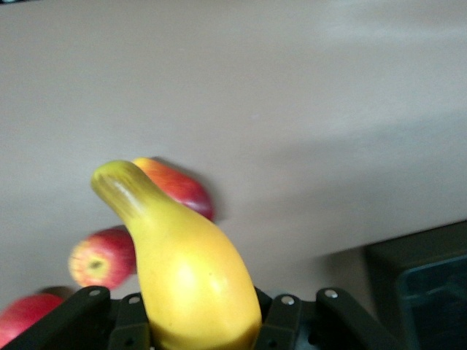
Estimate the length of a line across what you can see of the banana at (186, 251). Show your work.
Physical size: about 3.7 cm
Edge pixels: (137, 272), (225, 236)
Size in the image = sqrt((225 - 137)^2 + (272 - 236)^2) = 95 px
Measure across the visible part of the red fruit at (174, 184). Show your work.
Physical size: about 10.8 cm
Edge pixels: (133, 160), (211, 205)
Size in the image = sqrt((211 - 133)^2 + (205 - 160)^2) = 90 px
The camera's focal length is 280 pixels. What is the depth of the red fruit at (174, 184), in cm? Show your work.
Distance = focal length * physical size / size in the image = 280 * 10.8 / 90 = 33.6 cm
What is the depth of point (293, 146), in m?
0.376
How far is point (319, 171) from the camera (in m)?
0.379
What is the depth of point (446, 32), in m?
0.373
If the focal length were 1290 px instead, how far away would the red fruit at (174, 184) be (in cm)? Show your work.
Distance = focal length * physical size / size in the image = 1290 * 10.8 / 90 = 154.8 cm
